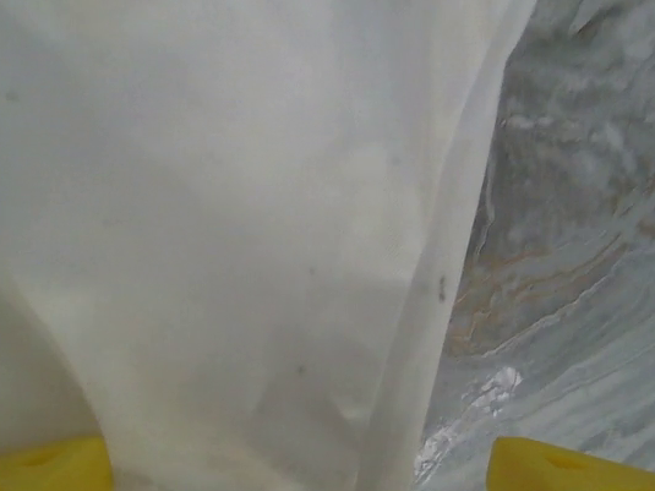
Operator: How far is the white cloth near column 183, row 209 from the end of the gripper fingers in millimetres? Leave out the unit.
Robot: 58
